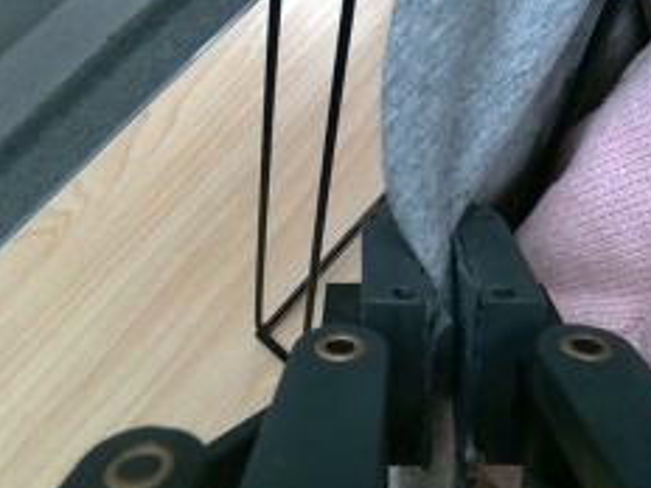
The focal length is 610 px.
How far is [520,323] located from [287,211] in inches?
9.65

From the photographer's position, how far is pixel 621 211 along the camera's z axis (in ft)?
0.326

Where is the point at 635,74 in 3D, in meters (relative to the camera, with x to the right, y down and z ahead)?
(0.055, -0.030, 0.103)

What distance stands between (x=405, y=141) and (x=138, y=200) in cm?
27.9

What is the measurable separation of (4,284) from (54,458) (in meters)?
0.103

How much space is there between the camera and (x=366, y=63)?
1.127 feet

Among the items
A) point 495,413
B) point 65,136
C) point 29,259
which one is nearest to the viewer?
point 495,413

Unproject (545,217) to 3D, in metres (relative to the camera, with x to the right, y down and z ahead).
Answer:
(0.035, -0.004, 0.094)

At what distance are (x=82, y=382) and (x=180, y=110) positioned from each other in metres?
0.159

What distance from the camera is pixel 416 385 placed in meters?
0.080

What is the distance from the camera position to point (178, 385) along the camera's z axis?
28.9 centimetres

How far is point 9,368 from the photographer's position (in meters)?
0.316

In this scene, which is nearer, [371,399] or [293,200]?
[371,399]

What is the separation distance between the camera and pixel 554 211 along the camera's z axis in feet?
0.313

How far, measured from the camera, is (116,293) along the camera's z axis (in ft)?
1.047

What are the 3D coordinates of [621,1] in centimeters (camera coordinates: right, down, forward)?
(5.5, -4.5, 10.7)

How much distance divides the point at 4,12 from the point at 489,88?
1595 millimetres

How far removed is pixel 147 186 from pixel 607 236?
0.934ft

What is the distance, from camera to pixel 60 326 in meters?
0.319

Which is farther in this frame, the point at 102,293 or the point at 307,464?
the point at 102,293

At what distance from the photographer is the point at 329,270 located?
0.294 m

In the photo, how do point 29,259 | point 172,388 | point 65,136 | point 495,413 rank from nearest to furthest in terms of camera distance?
point 495,413 < point 172,388 < point 29,259 < point 65,136
